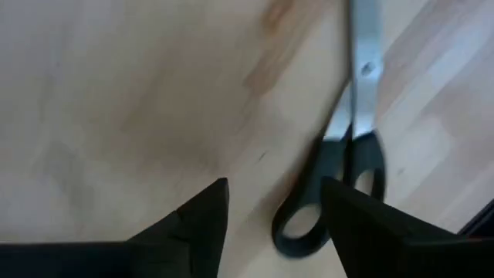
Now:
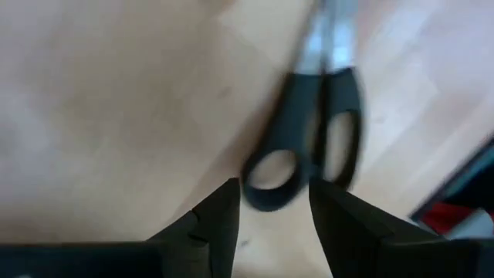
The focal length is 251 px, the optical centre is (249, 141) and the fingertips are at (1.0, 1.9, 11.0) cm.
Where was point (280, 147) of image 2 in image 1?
[309, 204]
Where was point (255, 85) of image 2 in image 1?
[286, 150]
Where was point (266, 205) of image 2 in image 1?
[295, 251]
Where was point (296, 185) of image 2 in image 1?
[323, 234]
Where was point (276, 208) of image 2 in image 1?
[305, 254]
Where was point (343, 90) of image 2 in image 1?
[366, 152]
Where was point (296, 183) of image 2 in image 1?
[322, 232]
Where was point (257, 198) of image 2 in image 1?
[287, 247]
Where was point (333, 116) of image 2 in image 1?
[357, 175]
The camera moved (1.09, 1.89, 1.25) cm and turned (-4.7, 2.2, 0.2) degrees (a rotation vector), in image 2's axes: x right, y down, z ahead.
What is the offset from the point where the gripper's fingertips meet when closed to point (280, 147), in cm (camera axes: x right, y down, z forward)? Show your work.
In image 1: (309, 204)
Lens distortion: small
Without the rotation = (309, 204) rotated by (4.7, -2.2, -0.2) degrees = (298, 182)
Shift in y = 182 - 147 = 35 px
Pixels from centre = 182 - 141 = 41 px
Depth = (focal length * move down - pixels from centre * move ahead) / shift = (251 * 1.89 - 41 * 1.25) / 35 = (474.39 - 51.25) / 35 = 423.14 / 35 = 12.1 cm
Right of the camera = (x - centre x) * depth / focal length = (280 - 249) * 12.1 / 251 = 1.5 cm
Down from the camera = (y - centre y) * depth / focal length = (147 - 141) * 12.1 / 251 = 0.3 cm
From the fingertips = (right, down, depth) - fingertips = (1.5, 0.3, 12.1) - (1.0, 1.9, 11.0) = (0.5, -1.6, 1.1) cm
If I closed now, would that point be between the fingertips? no
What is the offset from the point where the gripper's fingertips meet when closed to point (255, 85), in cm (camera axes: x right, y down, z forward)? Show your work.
In image 1: (286, 150)
Lens distortion: small
Without the rotation = (286, 150) rotated by (4.7, -2.2, -0.2) degrees = (276, 129)
Shift in y = 129 - 85 = 44 px
Pixels from centre = 129 - 141 = -12 px
Depth = (focal length * move down - pixels from centre * move ahead) / shift = (251 * 1.89 - (-12) * 1.25) / 44 = (474.39 - (-15)) / 44 = 489.39 / 44 = 11.1 cm
Right of the camera = (x - centre x) * depth / focal length = (255 - 249) * 11.1 / 251 = 0.3 cm
Down from the camera = (y - centre y) * depth / focal length = (85 - 141) * 11.1 / 251 = -2.5 cm
From the fingertips = (right, down, depth) - fingertips = (0.3, -2.5, 11.1) - (1.0, 1.9, 11.0) = (-0.7, -4.4, 0.1) cm
If I closed now, would that point be between the fingertips? no
